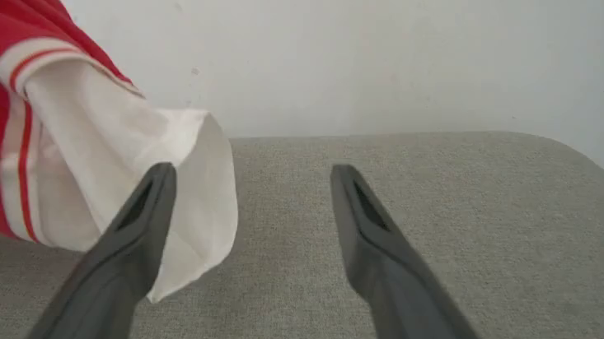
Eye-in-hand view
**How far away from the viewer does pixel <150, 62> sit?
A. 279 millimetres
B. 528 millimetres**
B. 528 millimetres

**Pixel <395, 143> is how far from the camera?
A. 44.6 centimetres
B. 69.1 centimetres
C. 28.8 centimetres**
A. 44.6 centimetres

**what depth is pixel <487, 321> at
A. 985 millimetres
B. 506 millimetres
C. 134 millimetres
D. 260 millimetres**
D. 260 millimetres

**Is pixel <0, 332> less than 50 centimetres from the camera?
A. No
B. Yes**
B. Yes

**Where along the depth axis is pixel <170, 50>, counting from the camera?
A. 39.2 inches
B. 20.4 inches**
B. 20.4 inches

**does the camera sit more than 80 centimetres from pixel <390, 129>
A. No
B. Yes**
A. No

